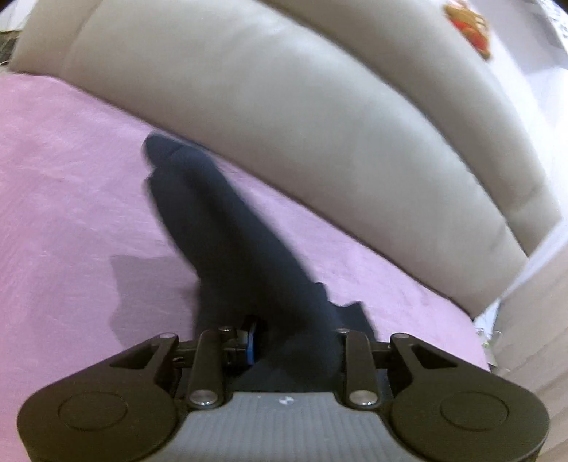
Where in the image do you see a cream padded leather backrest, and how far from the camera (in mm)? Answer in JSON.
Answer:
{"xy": [286, 102], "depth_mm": 510}

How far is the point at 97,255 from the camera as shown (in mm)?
285

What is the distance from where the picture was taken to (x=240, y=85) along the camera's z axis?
484mm

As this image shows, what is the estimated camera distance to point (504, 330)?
1057 millimetres

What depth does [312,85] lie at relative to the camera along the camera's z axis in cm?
49.7

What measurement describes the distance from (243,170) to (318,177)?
0.17m

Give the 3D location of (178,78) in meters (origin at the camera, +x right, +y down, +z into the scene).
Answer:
(-0.212, -0.309, 0.464)

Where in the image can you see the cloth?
(220, 226)

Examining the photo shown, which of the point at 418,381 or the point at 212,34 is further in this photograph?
the point at 212,34

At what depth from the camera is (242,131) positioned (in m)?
0.54

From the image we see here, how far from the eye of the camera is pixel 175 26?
1.312 feet

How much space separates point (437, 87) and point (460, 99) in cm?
7.8

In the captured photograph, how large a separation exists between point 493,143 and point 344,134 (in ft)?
1.56

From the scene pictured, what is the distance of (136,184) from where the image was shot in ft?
1.34

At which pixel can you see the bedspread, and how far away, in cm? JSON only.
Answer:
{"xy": [59, 197], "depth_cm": 30.2}

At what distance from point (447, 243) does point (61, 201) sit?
889 mm

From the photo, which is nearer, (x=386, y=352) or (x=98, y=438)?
(x=98, y=438)

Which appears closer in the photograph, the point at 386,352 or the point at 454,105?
the point at 386,352

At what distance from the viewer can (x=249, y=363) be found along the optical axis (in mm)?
95

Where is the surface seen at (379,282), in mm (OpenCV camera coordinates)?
(226, 120, 615)
